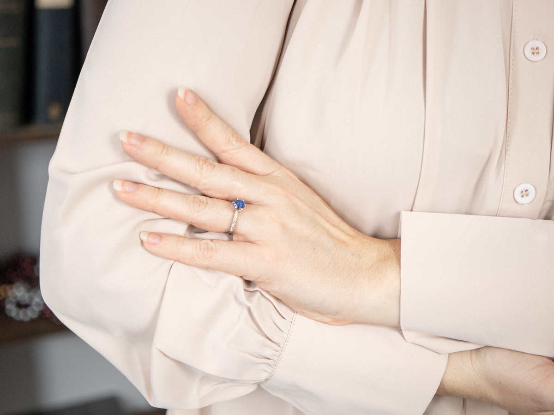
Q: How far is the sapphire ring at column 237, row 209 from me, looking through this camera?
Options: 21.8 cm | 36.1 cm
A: 36.1 cm
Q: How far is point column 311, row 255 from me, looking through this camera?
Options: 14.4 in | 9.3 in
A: 14.4 in
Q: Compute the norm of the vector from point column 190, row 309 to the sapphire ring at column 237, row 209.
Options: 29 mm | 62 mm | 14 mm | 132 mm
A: 62 mm
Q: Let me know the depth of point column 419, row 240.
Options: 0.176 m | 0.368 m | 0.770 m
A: 0.368 m
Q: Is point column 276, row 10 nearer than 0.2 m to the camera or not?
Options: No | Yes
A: No
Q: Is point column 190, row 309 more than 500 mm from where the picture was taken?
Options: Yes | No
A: No
